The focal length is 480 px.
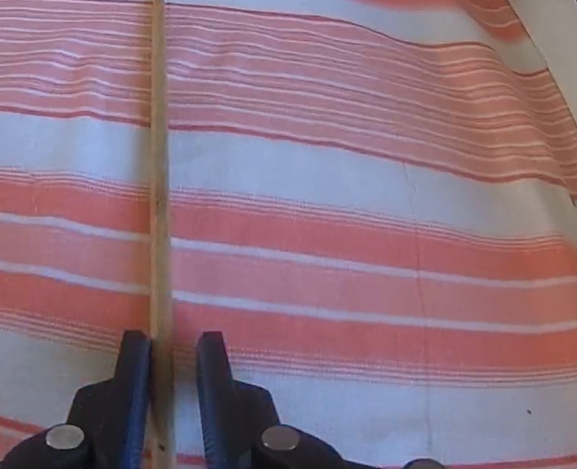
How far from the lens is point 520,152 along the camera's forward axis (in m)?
0.191

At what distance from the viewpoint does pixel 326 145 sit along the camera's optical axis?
17.4 cm

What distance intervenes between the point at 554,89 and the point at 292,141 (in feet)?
0.524

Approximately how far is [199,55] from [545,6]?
19.8 centimetres

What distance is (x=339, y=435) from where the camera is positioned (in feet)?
0.403

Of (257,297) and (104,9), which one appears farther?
(104,9)

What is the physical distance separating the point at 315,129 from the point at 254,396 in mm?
111

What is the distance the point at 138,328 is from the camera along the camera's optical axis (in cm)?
12.5

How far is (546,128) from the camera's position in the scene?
203mm

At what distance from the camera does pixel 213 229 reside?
5.78 inches

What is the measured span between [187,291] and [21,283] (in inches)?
1.95

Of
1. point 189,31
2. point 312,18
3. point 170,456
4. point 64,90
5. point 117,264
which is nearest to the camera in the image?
point 170,456

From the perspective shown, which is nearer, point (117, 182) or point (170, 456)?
point (170, 456)

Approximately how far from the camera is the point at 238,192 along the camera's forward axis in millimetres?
155

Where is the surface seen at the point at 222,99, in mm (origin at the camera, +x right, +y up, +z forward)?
(-24, 51, 175)

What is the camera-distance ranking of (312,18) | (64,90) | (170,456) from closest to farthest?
(170,456) < (64,90) < (312,18)

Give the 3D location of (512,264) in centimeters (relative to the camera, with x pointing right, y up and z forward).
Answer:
(8.4, -1.1, 16.3)

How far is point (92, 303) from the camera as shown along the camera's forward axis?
0.413ft

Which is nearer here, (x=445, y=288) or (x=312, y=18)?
(x=445, y=288)

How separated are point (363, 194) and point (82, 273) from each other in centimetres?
9.7

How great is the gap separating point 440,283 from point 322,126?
0.237 ft

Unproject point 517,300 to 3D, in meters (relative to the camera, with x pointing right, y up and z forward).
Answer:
(0.083, -0.023, 0.156)

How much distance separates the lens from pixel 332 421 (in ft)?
0.409
